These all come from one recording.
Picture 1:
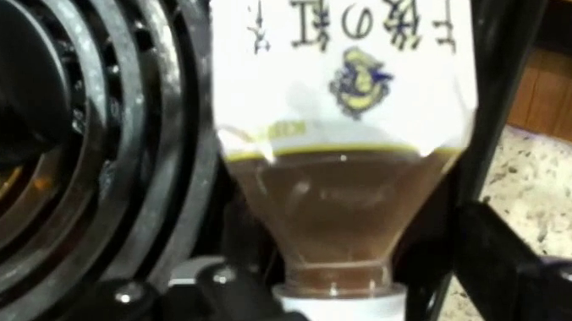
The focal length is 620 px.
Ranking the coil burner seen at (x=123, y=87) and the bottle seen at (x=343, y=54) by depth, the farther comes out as the coil burner.
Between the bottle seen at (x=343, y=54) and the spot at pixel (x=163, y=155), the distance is 71 mm.
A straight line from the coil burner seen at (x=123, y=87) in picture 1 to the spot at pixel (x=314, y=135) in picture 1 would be 78 mm long.
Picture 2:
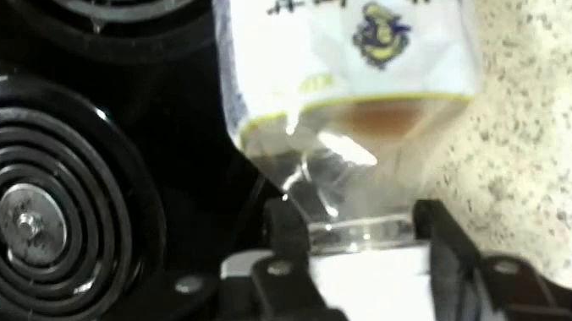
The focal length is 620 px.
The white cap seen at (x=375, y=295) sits 144 mm from the camera.
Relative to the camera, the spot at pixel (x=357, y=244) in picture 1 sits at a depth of 144 mm.
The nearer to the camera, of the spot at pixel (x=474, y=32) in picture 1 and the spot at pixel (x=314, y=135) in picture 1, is the spot at pixel (x=314, y=135) in picture 1.
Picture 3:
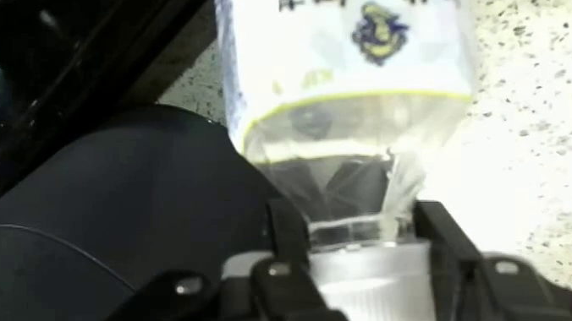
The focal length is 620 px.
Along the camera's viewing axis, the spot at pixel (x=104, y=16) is 337 mm out.
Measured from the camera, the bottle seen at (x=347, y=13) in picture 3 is 131 mm away.
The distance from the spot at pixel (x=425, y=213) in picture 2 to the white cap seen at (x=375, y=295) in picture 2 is 31 mm.
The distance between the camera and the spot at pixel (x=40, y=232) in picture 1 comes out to 179 mm.
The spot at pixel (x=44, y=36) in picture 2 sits 357 mm from the camera.
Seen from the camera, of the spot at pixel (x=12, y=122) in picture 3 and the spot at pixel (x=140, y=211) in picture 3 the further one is the spot at pixel (x=12, y=122) in picture 3.
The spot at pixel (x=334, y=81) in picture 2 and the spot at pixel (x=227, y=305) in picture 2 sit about 52 mm from each other.
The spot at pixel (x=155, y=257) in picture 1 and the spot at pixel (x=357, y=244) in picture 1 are 64 mm apart.
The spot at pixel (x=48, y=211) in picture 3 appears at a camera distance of 289 mm.
